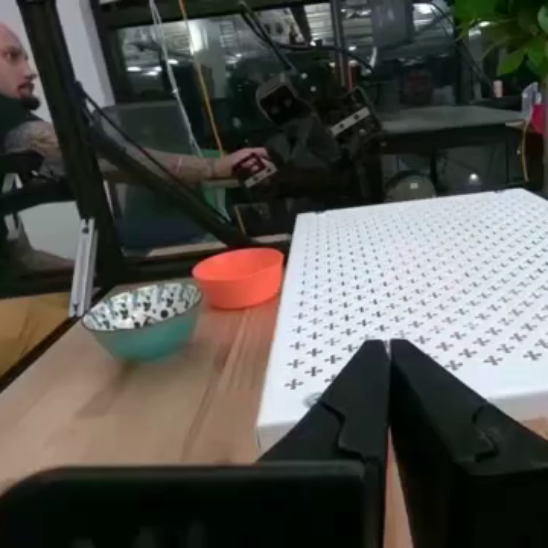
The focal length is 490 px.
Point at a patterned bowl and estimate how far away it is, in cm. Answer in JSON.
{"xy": [140, 328], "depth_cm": 47.2}
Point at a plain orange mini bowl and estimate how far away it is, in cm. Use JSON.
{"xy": [221, 282], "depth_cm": 61.2}
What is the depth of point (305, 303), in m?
0.274
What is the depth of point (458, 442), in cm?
6.2
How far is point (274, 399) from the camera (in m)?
0.189
